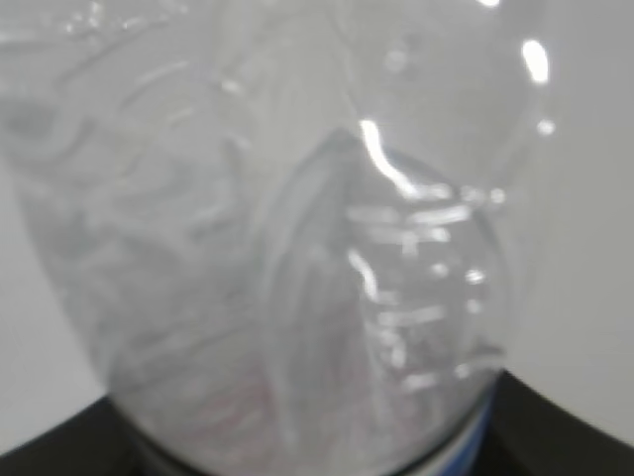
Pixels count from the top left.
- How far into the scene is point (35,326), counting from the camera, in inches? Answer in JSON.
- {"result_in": 8.9}
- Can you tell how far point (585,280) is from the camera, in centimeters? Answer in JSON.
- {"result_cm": 24.5}
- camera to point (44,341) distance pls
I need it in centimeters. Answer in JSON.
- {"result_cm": 22.4}
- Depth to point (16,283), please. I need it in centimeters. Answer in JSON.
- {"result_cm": 22.8}
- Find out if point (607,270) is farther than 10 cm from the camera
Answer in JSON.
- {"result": true}
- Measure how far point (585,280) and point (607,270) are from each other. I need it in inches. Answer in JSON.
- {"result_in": 0.4}
